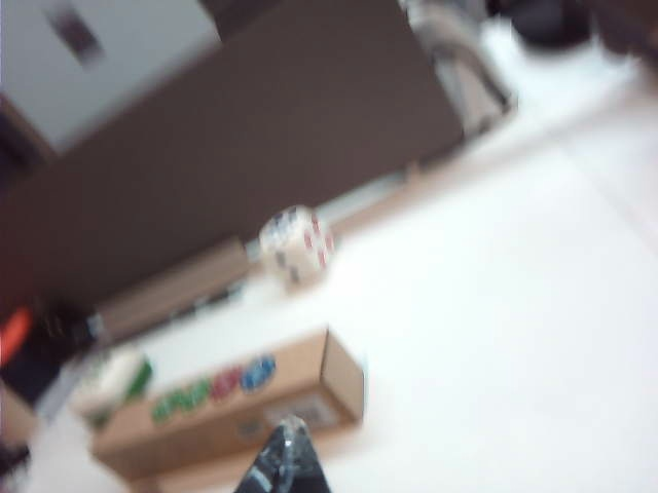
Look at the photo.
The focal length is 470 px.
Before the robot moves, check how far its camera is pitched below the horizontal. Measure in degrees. 24
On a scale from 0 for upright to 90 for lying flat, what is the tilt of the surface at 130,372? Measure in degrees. 1
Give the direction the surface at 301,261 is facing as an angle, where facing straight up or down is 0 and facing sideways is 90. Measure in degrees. 90
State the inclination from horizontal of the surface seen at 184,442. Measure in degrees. 89
